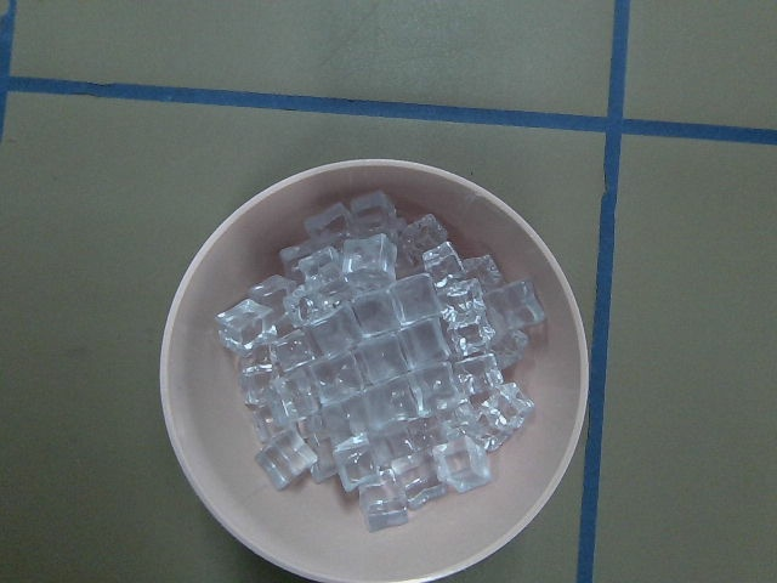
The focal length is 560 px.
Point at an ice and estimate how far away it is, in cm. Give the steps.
Position in the image: (287, 456)
Edges: (267, 472), (303, 442)
Size in pixels = √((303 − 267)² + (472 − 442)²) = 47 px
Physical size ≈ 2.5 cm
Depth = focal length × physical size ÷ size in pixels = 560 × 2.5 ÷ 47 = 29.8 cm
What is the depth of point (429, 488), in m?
0.312
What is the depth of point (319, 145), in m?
0.365
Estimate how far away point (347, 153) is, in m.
0.365
